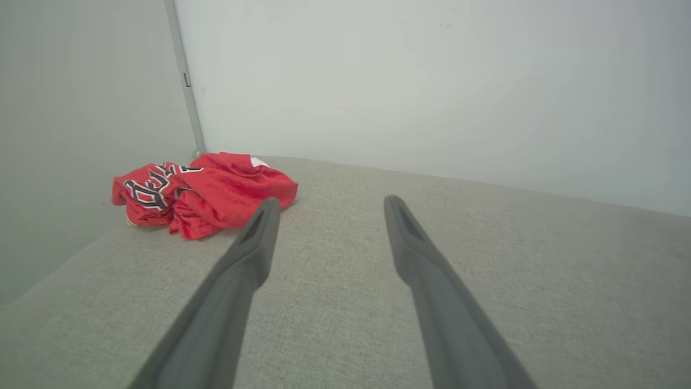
1. Determine the length of the garment. Report lengths in centimeters. Just the number.
19.8
2. Next: the garment or the grey vertical strip, which is closer to the camera?
garment
